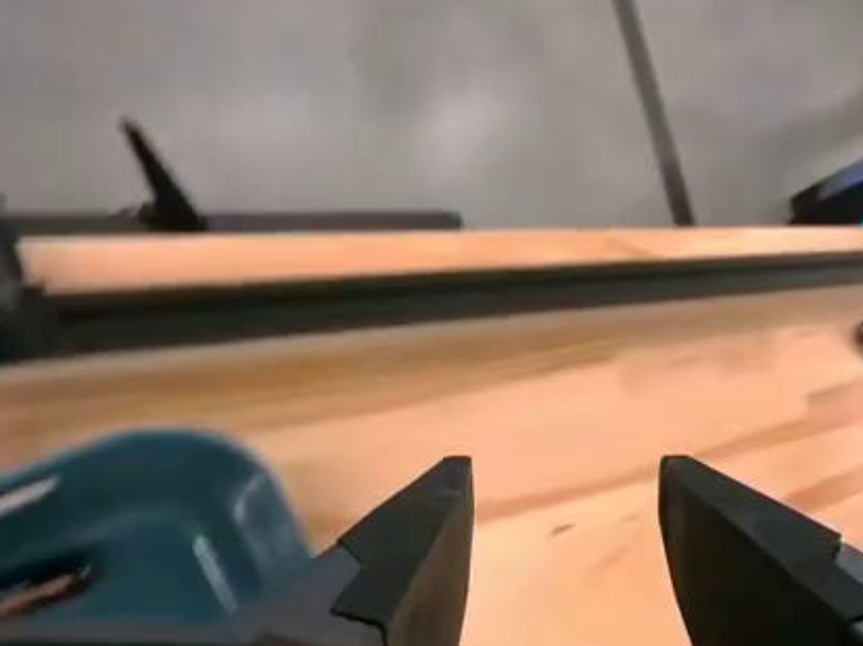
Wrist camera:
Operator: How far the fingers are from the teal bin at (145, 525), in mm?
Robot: 198
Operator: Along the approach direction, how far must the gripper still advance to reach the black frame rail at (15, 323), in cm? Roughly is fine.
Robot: 11
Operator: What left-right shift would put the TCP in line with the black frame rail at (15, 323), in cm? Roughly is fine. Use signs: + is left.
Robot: 17
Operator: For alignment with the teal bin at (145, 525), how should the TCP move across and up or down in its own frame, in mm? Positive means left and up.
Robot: (143, -79)
